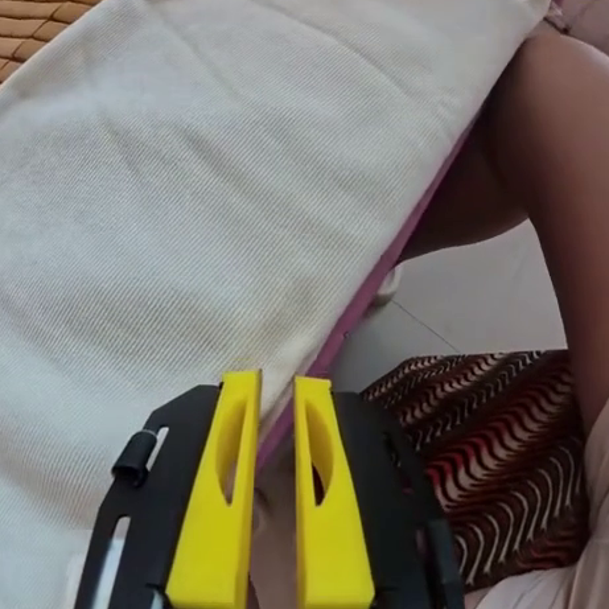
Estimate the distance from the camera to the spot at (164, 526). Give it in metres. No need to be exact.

~0.06 m.

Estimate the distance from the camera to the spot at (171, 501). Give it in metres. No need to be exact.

~0.07 m.

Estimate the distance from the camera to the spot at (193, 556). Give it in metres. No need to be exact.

~0.06 m.

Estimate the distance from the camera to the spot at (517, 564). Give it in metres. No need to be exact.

~0.24 m.

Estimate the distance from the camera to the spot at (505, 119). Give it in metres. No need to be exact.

~0.34 m.

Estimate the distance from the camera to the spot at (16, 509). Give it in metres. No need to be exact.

~0.15 m.

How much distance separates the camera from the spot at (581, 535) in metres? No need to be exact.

~0.24 m.

